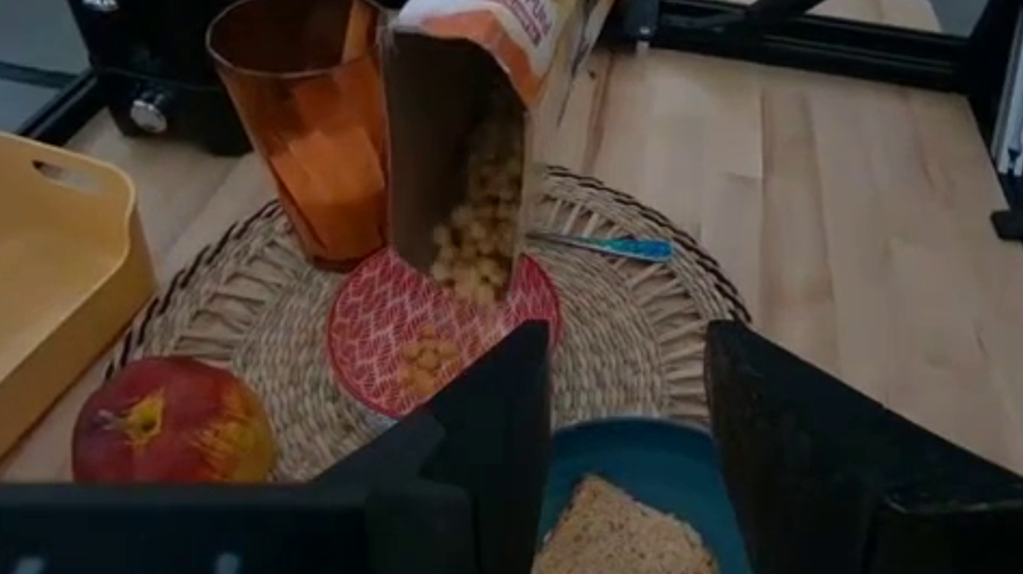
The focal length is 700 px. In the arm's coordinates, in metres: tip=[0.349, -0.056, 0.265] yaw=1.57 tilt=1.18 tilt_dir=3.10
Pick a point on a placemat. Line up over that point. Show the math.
Placemat: pixel (238, 309)
Spot straight below the gripper: below the image
Offset right in the image ≈ -0.195 m
Offset up in the image ≈ 0.221 m
Image right, in the arm's axes = (cos(yaw), sin(yaw)) = (cos(1.57), sin(1.57)) = (0.001, 1.000)
Image up, in the arm's axes = (-sin(yaw), cos(yaw)) = (-1.000, 0.001)
Move = offset right × image right + offset up × image up = -0.195 × (0.001, 1.000) + 0.221 × (-1.000, 0.001) = (-0.221, -0.195) m
Goal = tip + move = (0.349, -0.056) + (-0.221, -0.195) = (0.128, -0.251) m
Distance to move = √((-0.221)² + (-0.195)²) = 0.295 m
Lined up before moving (within 0.02 m)? 0.295 ≥ 0.02, so no
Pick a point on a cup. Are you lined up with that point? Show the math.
Cup: pixel (292, 37)
Spot straight below the gripper: below the image
Offset right in the image ≈ -0.161 m
Offset up in the image ≈ 0.304 m
Image right, in the arm's axes = (cos(yaw), sin(yaw)) = (cos(1.57), sin(1.57)) = (0.001, 1.000)
Image up, in the arm's axes = (-sin(yaw), cos(yaw)) = (-1.000, 0.001)
Move = offset right × image right + offset up × image up = -0.161 × (0.001, 1.000) + 0.304 × (-1.000, 0.001) = (-0.304, -0.161) m
Goal = tip + move = (0.349, -0.056) + (-0.304, -0.161) = (0.045, -0.217) m
Distance to move = √((-0.304)² + (-0.161)²) = 0.344 m
Lined up (within 0.02 m)? 0.344 ≥ 0.02, so no
